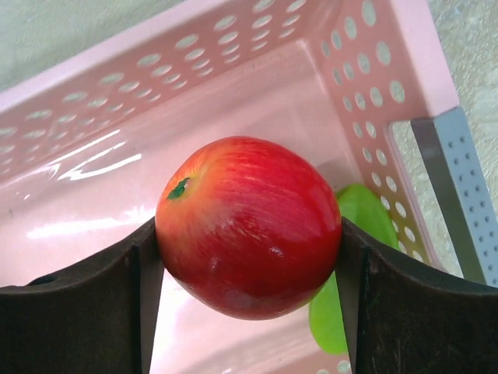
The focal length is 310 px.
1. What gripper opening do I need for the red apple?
about 7.1 cm
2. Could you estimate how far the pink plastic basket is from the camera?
about 17.3 cm
